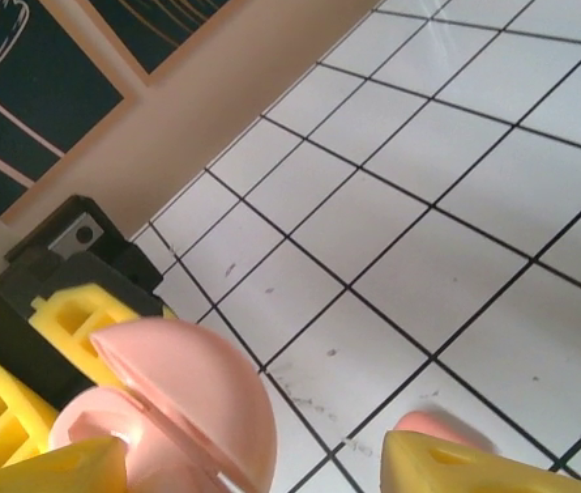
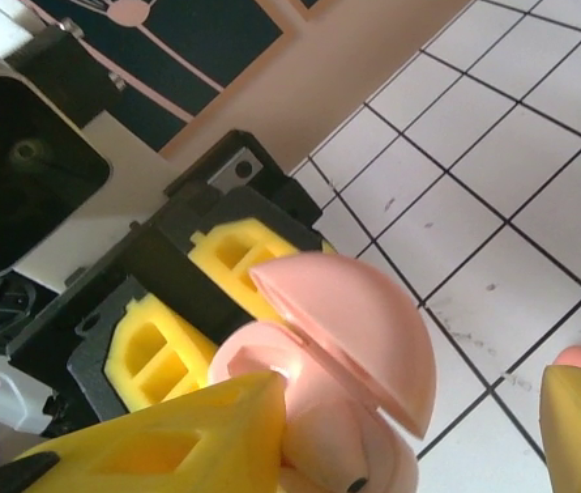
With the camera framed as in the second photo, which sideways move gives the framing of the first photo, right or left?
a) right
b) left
a) right
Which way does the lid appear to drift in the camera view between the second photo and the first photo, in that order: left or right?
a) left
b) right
a) left
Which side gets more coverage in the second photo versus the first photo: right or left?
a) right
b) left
b) left
